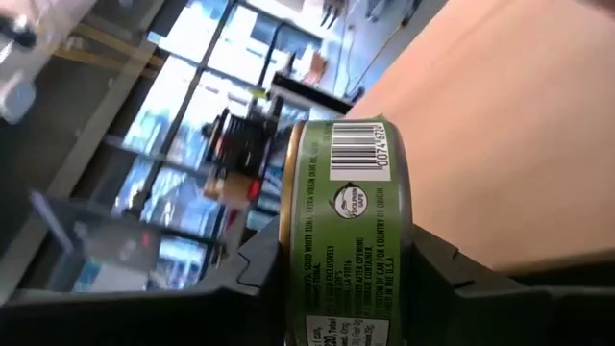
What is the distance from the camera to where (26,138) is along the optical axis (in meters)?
2.751

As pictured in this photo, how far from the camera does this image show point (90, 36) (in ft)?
10.238

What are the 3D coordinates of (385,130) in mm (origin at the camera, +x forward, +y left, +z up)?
(98, -23, 13)

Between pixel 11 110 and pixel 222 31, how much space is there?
2.306 m

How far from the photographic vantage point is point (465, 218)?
0.163 metres

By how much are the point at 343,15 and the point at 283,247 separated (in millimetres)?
4314

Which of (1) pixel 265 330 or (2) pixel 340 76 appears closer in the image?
(1) pixel 265 330

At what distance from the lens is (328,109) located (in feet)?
6.609

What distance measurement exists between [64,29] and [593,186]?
368.1 centimetres

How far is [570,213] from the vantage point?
117 mm

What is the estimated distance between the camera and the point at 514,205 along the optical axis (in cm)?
13.9

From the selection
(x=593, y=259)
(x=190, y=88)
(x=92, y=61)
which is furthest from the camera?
(x=190, y=88)

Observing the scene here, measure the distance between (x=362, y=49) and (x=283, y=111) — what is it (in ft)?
3.904

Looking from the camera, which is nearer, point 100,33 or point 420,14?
point 420,14

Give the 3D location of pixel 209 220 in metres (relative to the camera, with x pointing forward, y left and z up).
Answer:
(3.244, 1.076, -0.494)

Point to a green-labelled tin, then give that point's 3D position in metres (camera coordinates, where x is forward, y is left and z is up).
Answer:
(346, 231), at (0.080, -0.008, -0.015)

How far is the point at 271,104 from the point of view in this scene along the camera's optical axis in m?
2.545

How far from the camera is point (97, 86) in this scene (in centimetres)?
310.6
